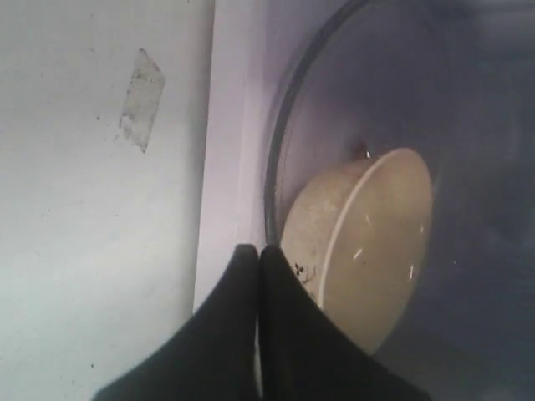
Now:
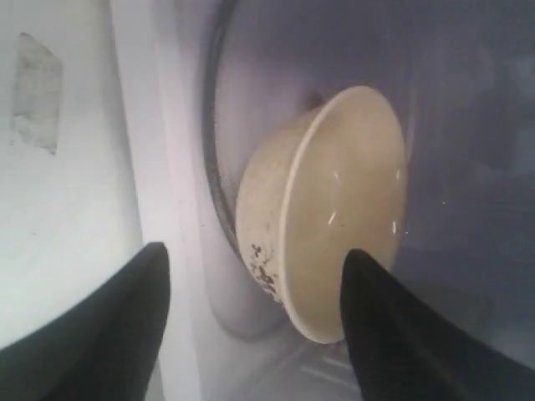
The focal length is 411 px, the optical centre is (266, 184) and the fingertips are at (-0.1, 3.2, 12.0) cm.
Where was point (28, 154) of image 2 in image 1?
[126, 148]
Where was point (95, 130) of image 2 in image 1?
[178, 138]
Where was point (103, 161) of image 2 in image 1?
[178, 165]
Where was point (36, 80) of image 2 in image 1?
[143, 89]
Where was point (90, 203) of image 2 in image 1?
[161, 198]
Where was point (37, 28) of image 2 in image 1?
[153, 47]
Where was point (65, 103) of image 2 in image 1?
[161, 111]
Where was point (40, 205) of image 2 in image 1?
[125, 192]
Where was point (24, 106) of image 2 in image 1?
[131, 109]
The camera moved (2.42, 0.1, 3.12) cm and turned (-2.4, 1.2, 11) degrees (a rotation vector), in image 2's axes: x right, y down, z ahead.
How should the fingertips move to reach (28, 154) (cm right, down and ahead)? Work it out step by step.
Same point in image 1: (126, 148)
Lens distortion: small
Without the rotation = (126, 148) rotated by (2.4, -1.2, -11) degrees = (110, 159)
Shift in x = 110 - 28 = 82 px
Pixels from centre = 110 - 266 = -156 px
Depth = (focal length × move right - pixels from centre × move ahead) / shift = (411 × 2.42 - (-156) × 3.12) / 82 = (994.62 - (-486.72)) / 82 = 1481.34 / 82 = 18.1 cm
Right of the camera = (x - centre x) × depth / focal length = (28 - 266) × 18.1 / 411 = -10.5 cm
Down from the camera = (y - centre y) × depth / focal length = (154 - 184) × 18.1 / 411 = -1.3 cm
From the fingertips = (right, down, depth) - fingertips = (-10.5, -1.3, 18.1) - (-0.1, 3.2, 12.0) = (-10.4, -4.5, 6.1) cm
Between the fingers? no
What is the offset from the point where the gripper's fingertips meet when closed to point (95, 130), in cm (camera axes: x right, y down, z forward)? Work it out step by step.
Same point in image 1: (178, 138)
Lens distortion: small
Without the rotation = (178, 138) rotated by (2.4, -1.2, -11) degrees = (160, 139)
Shift in x = 160 - 95 = 65 px
Pixels from centre = 160 - 266 = -106 px
Depth = (focal length × move right - pixels from centre × move ahead) / shift = (411 × 2.42 - (-106) × 3.12) / 65 = (994.62 - (-330.72)) / 65 = 1325.34 / 65 = 20.4 cm
Right of the camera = (x - centre x) × depth / focal length = (95 - 266) × 20.4 / 411 = -8.5 cm
Down from the camera = (y - centre y) × depth / focal length = (130 - 184) × 20.4 / 411 = -2.7 cm
From the fingertips = (right, down, depth) - fingertips = (-8.5, -2.7, 20.4) - (-0.1, 3.2, 12.0) = (-8.4, -5.9, 8.4) cm
Between the fingers? no
